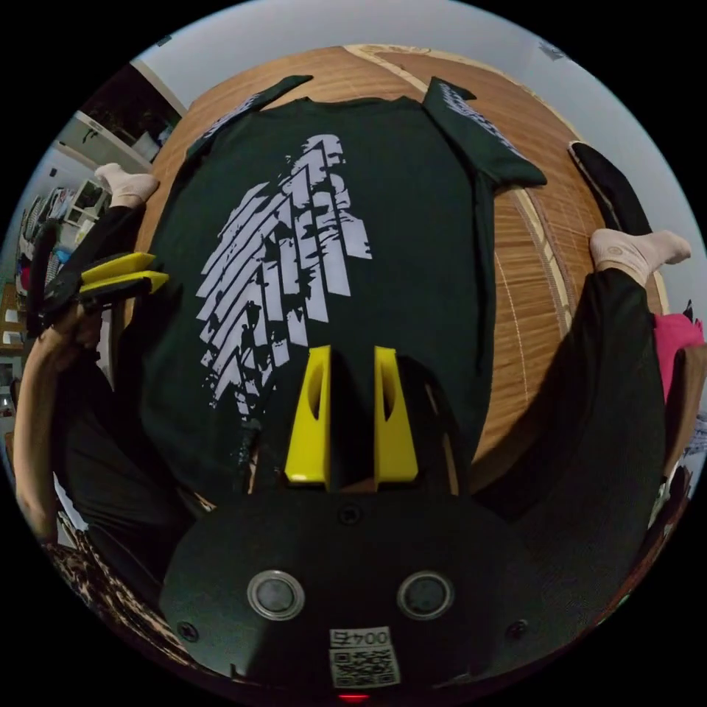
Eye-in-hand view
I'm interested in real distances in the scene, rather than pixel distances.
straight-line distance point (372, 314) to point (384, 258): 68 millimeters
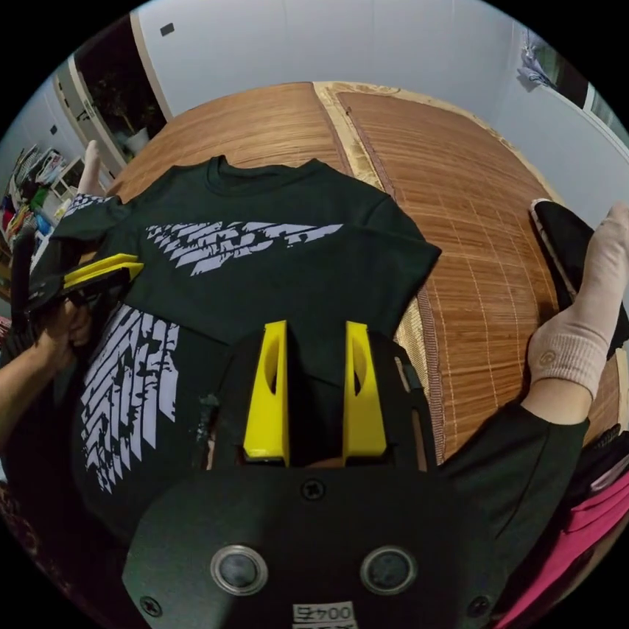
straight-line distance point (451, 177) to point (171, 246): 520 millimeters
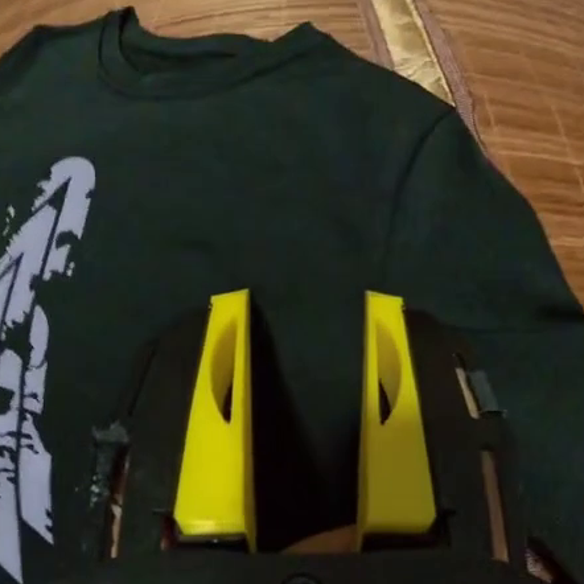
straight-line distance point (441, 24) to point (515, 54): 78 millimeters
